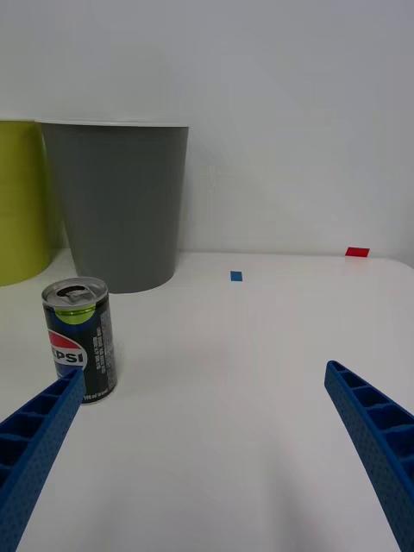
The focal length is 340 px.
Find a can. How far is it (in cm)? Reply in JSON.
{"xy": [79, 339], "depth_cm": 27.0}
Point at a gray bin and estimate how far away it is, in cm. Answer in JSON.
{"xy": [122, 207], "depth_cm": 42.9}
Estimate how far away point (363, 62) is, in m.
0.513
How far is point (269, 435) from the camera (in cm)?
27.9
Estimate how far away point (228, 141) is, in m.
0.567
